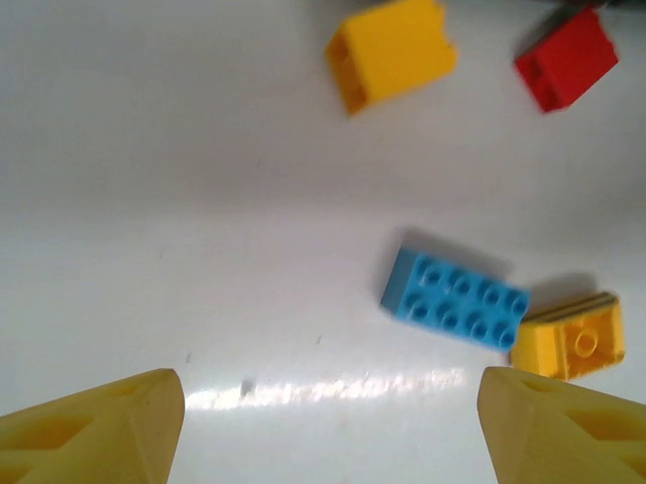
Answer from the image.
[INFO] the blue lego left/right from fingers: Right 4.7 centimeters.
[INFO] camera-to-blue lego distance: 17.7 centimeters.
